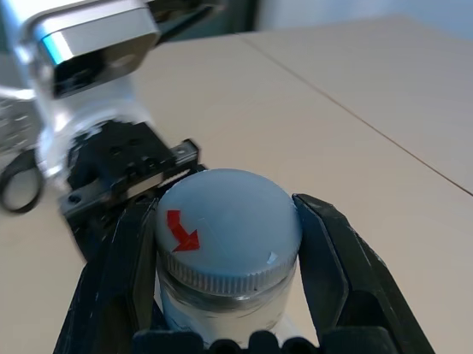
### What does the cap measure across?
about 1.9 in

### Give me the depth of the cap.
about 4.4 in

